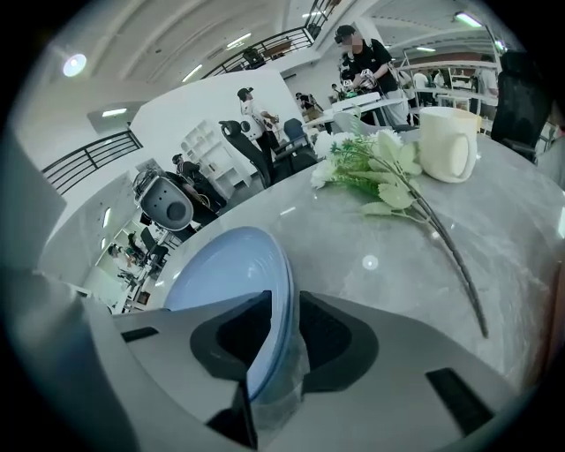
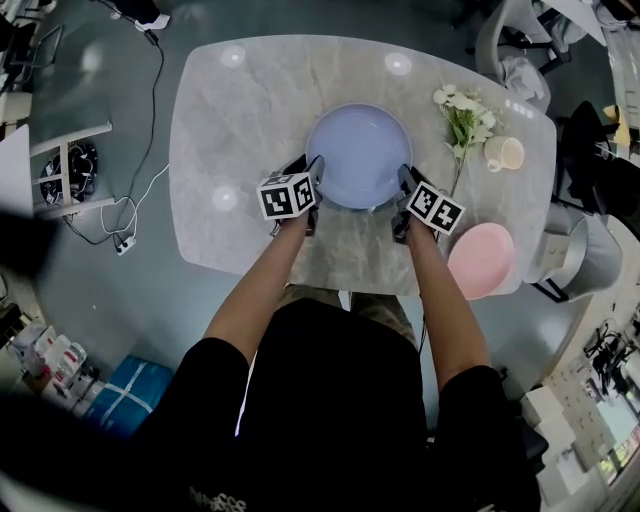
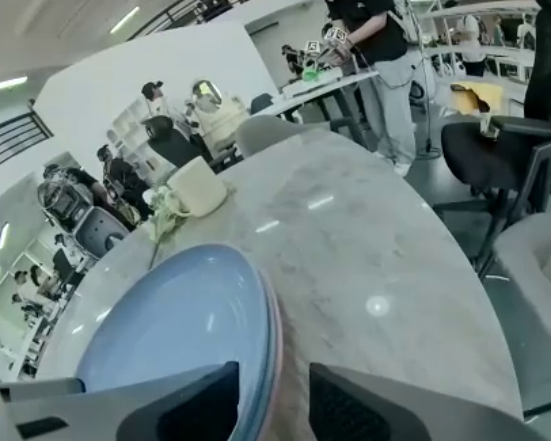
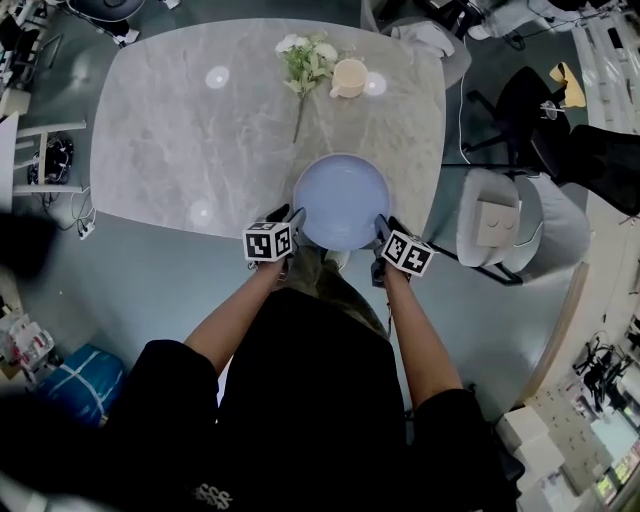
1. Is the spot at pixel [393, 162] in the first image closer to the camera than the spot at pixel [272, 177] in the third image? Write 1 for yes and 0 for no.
1
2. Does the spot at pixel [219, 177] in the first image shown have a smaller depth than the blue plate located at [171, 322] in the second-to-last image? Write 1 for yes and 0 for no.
0
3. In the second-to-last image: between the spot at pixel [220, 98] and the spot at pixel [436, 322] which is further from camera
The spot at pixel [220, 98]
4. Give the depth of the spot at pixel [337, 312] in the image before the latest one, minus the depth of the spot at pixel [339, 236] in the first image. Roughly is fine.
-1 inch
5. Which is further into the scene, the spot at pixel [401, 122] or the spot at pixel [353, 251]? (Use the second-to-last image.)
The spot at pixel [401, 122]
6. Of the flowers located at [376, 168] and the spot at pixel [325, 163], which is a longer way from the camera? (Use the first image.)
The spot at pixel [325, 163]
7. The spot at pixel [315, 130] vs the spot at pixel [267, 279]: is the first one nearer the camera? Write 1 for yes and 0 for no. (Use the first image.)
0
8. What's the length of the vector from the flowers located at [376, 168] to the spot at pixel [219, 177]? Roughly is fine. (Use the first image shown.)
136 inches
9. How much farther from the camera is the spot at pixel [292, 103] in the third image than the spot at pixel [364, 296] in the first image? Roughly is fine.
35 inches
